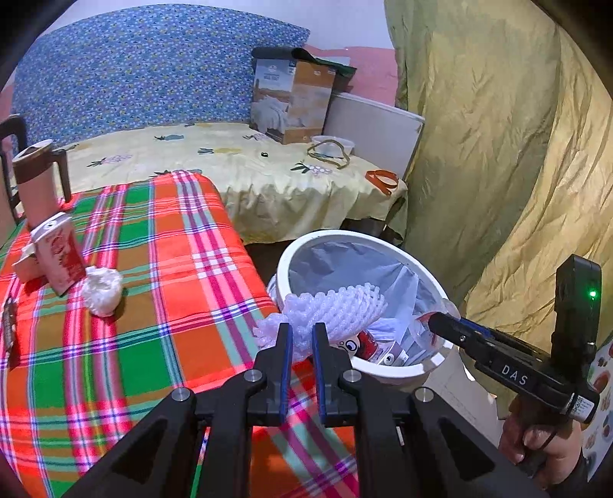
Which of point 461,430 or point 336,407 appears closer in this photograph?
point 461,430

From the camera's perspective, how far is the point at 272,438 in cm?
13.2

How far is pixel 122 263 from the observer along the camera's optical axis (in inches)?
8.13

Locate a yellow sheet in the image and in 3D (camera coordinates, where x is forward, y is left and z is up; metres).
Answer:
(237, 161), at (0.730, 0.229, 0.370)

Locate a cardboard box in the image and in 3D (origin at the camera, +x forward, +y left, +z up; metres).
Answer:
(290, 96), at (0.958, 0.066, 0.872)

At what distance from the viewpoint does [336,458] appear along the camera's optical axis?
0.13m

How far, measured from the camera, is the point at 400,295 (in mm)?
357

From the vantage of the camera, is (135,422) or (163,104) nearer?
(135,422)

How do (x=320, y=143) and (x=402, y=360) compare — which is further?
(x=320, y=143)

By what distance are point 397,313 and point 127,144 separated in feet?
4.02

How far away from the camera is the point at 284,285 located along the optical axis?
0.24 metres

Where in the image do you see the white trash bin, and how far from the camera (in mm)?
(302, 239), 315 mm

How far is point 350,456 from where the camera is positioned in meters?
0.13

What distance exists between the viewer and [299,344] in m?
0.12

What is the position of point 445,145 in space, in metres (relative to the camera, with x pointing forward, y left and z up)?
(0.753, -0.586, 0.513)

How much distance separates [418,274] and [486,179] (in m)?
0.68

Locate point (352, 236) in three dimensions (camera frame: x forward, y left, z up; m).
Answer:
(0.361, -0.075, 0.051)

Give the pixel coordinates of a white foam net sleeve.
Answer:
[337,310]

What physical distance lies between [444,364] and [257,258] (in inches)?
34.38

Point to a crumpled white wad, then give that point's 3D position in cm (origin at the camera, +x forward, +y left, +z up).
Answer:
(101, 291), at (14.2, 16.8, -1.9)

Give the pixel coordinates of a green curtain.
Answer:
[498,153]

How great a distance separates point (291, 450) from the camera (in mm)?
128

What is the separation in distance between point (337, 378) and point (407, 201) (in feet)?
3.61
